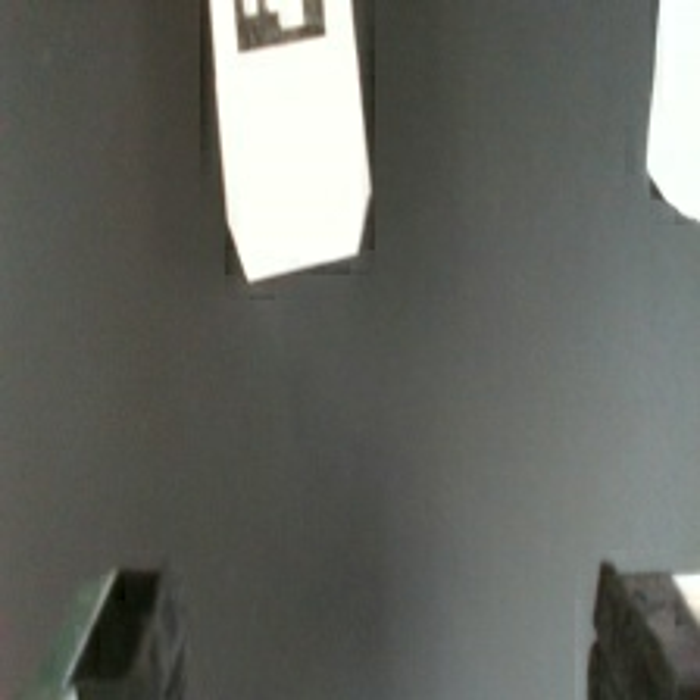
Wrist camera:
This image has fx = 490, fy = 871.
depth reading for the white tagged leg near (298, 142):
11 cm.
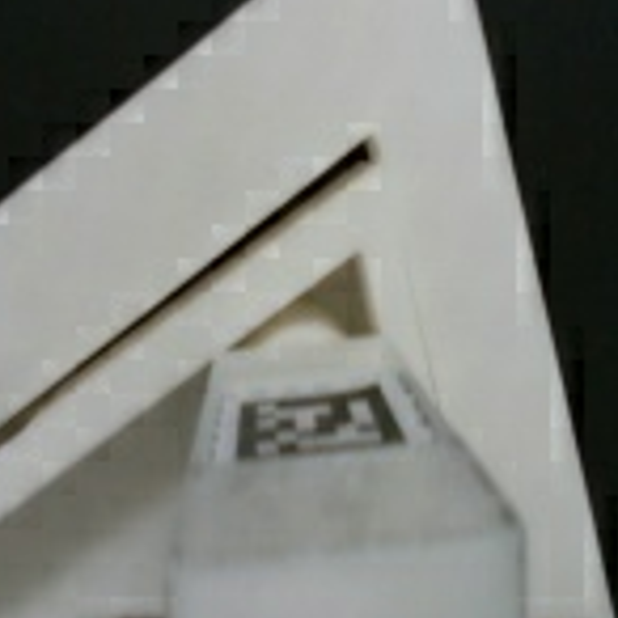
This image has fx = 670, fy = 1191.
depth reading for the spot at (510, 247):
12 cm.
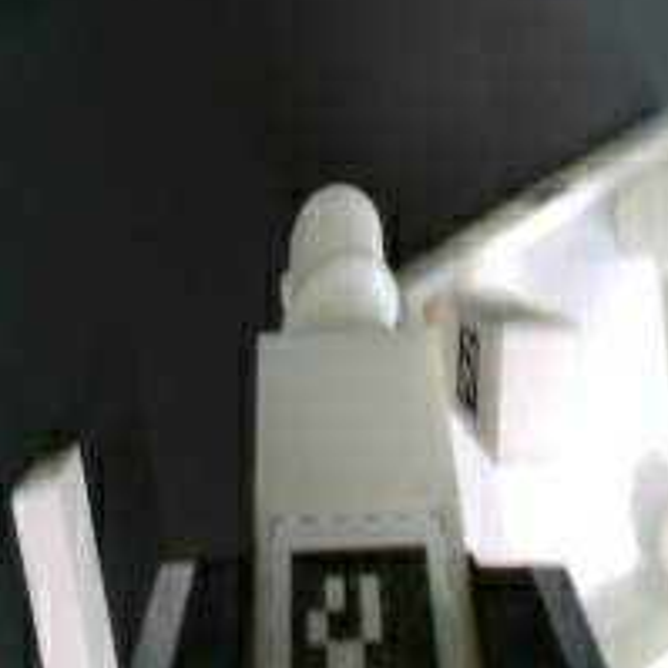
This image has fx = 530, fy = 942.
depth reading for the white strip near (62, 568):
25 cm.
